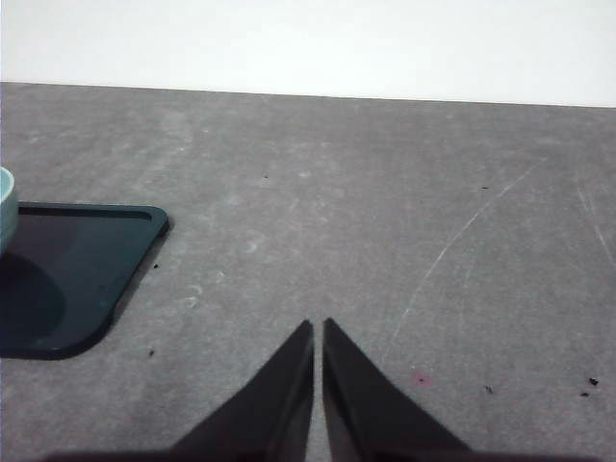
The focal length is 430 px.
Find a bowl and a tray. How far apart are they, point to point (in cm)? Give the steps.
Bowl: at (7, 182), depth ≈ 30.8 cm
Tray: at (71, 260), depth ≈ 32.5 cm
Offset in the image plane ≈ 6.7 cm
Depth offset = 32.5 − 30.8 = 1.7 cm
Distance = √(offset in the image plane² + depth offset²) = √(6.7² + 1.7²) = 6.9 cm
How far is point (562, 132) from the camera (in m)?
0.581
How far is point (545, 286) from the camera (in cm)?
31.8
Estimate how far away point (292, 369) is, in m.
0.092
